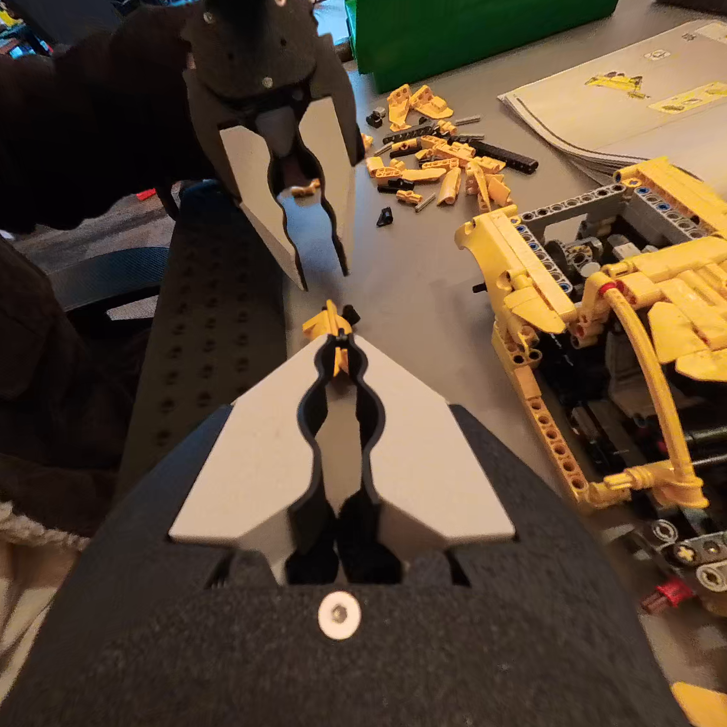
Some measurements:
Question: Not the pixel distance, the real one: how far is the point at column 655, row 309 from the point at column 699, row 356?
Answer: 21 millimeters

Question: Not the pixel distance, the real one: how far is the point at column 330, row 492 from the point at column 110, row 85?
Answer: 360 millimeters

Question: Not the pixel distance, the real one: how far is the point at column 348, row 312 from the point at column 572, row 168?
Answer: 216 millimeters

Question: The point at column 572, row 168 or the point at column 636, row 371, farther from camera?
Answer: the point at column 572, row 168

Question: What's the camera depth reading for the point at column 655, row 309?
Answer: 131 millimeters

